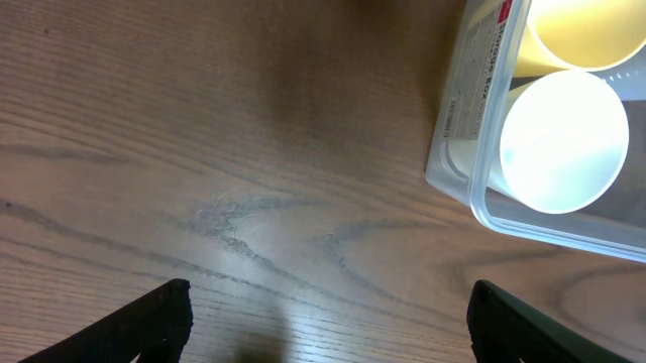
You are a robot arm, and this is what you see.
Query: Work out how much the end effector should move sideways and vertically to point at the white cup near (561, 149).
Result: 13.5 centimetres right; 0.9 centimetres up.
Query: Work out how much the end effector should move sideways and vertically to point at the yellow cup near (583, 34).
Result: 15.3 centimetres right; 6.8 centimetres up.
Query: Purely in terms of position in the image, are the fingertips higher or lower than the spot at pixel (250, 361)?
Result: Higher.
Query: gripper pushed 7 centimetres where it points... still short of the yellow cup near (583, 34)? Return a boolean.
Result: True
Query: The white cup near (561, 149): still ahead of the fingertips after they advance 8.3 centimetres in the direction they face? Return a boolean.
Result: True
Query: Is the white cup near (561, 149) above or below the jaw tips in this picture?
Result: Above.
